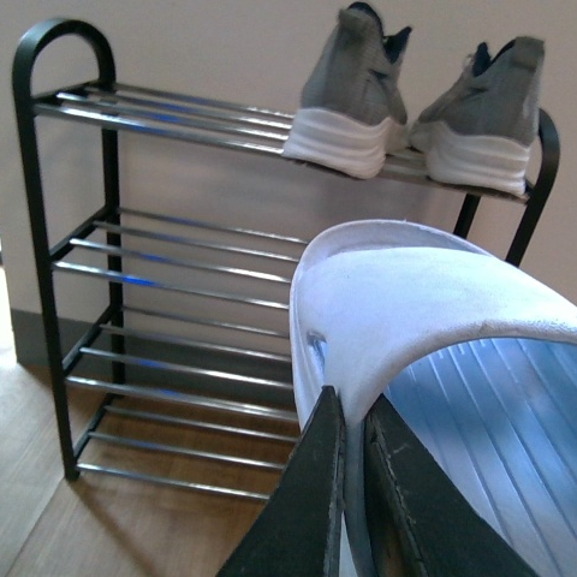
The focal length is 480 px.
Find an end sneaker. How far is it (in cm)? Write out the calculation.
Location: (475, 135)
Edges: (435, 101), (537, 118)
Apparent size = √((537 - 435)² + (118 - 101)²) = 103 px
Actual size ≈ 9.1 cm
Depth = focal length · actual size / apparent size = 480 · 9.1 / 103 = 42.4 cm
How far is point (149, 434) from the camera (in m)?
0.772
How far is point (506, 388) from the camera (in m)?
0.177
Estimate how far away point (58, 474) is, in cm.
68.6
